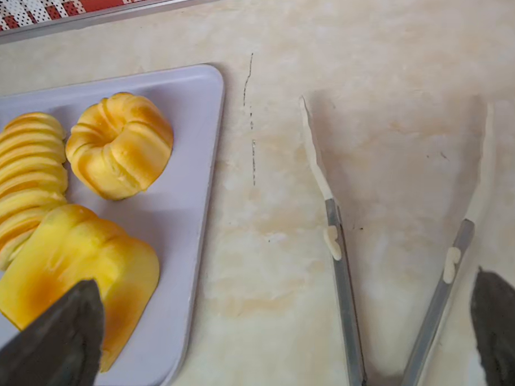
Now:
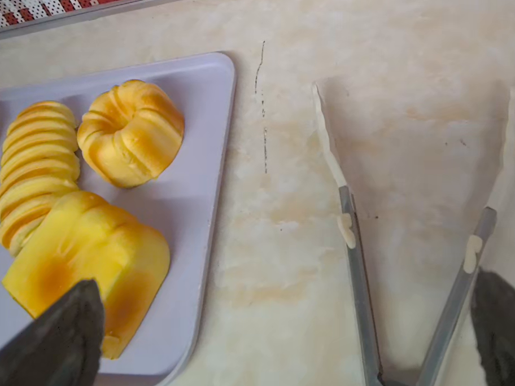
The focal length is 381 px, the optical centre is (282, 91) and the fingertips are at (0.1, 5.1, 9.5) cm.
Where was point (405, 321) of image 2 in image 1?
[388, 330]
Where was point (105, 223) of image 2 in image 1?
[95, 237]
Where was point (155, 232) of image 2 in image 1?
[144, 245]
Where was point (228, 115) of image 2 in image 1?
[217, 127]
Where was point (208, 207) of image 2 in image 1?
[197, 219]
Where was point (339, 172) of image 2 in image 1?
[325, 185]
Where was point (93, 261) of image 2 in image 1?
[83, 274]
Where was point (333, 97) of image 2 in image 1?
[320, 110]
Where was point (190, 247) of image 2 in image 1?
[179, 259]
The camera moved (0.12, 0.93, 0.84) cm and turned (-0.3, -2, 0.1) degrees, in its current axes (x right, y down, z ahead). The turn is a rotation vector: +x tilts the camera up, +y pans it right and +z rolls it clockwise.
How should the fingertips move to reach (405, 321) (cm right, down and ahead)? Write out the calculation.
In image 1: (388, 330)
Lens distortion: small
With the camera's turn undone = (388, 330) rotated by (0.3, 2, -0.1) degrees = (403, 330)
Shift in y = 330 - 321 = 9 px, too small to triangulate
Depth ≈ 23.2 cm
Right of the camera ≈ 7.5 cm
Down from the camera ≈ 13.1 cm
From the fingertips = (right, down, depth) - fingertips = (7.5, 13.1, 23.2) - (0.1, 5.1, 9.5) = (7.4, 8.0, 13.7) cm
Between the fingers? no
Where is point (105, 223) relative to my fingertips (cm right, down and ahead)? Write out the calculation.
In image 1: (95, 237)
Lens distortion: small, but non-square pixels can throw off triangulation
Depth ≈ 27.2 cm
Right of the camera ≈ -12.7 cm
Down from the camera ≈ 8.9 cm
From the fingertips = (right, down, depth) - fingertips = (-12.7, 8.9, 27.2) - (0.1, 5.1, 9.5) = (-12.8, 3.8, 17.7) cm
Between the fingers? no
